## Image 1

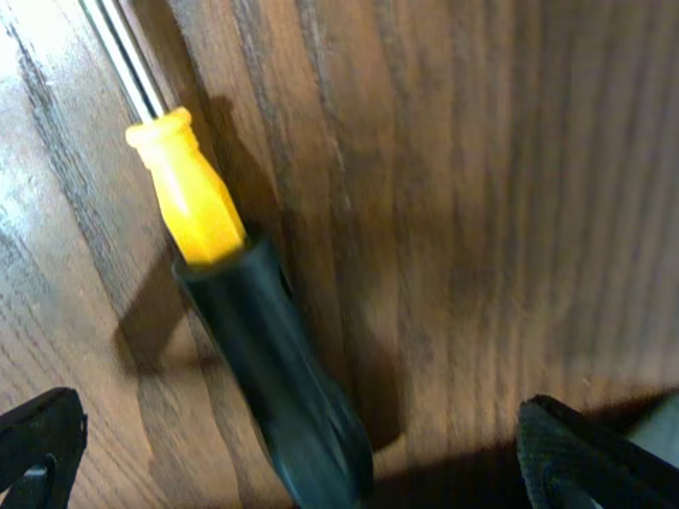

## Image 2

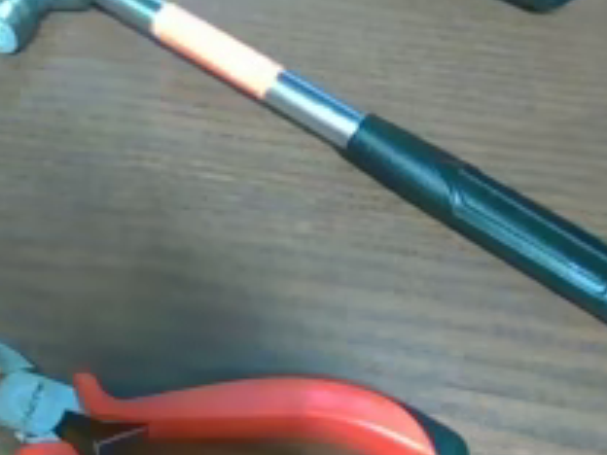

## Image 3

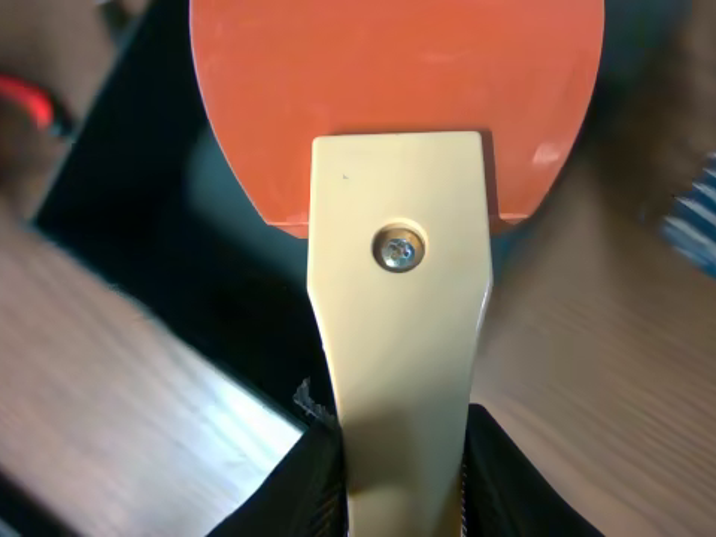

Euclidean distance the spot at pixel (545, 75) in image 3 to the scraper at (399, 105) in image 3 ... 2.4 centimeters
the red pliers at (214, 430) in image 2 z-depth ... 19.4 centimeters
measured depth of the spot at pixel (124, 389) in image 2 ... 20.2 centimeters
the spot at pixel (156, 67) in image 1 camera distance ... 7.2 centimeters
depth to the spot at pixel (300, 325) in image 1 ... 9.1 centimeters
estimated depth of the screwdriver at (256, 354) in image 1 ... 8.6 centimeters
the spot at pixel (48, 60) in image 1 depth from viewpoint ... 7.0 centimeters
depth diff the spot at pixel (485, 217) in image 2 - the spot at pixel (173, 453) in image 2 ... 4.0 centimeters
